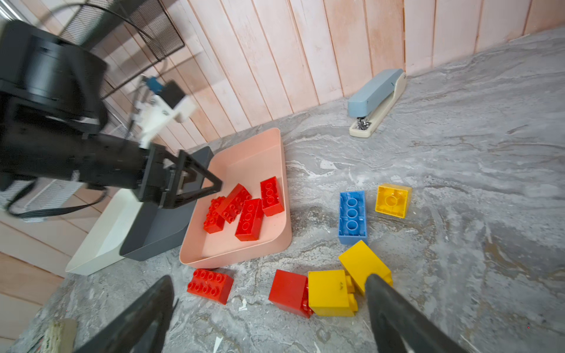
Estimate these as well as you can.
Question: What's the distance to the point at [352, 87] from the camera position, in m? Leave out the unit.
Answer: 0.504

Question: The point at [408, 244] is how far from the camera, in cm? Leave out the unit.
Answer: 21.9

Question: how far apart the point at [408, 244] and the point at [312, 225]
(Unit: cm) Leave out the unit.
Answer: 11.6

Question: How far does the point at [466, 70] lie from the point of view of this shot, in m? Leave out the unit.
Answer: 0.356

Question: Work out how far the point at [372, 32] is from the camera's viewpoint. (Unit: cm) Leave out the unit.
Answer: 42.4

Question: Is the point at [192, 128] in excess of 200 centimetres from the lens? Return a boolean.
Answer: False

